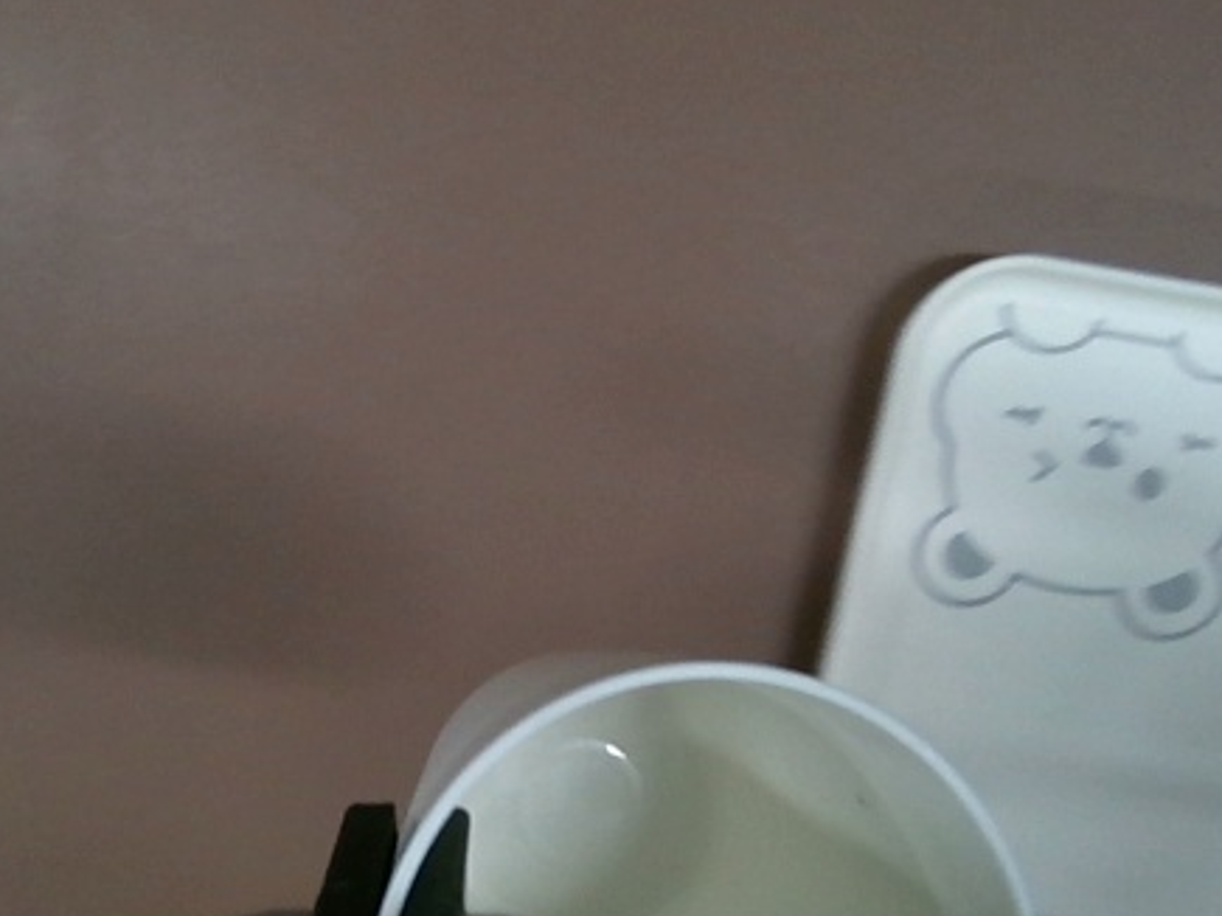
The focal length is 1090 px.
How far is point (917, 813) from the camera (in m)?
0.155
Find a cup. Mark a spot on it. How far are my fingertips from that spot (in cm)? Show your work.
Where the fingertips would meet: at (401, 907), depth ≈ 16.4 cm
Cup: at (731, 819), depth ≈ 19.7 cm
Forward = object depth − fingertip depth = 19.7 − 16.4 = 3.3 cm
Right of the fingertips ≈ 5.8 cm
Down from the fingertips ≈ -0.4 cm
Distance = √(forward² + right² + down²) = √(3.3² + 5.8² + (-0.4)²) = 6.7 cm
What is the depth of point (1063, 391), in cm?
31.4
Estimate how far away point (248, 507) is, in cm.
33.7
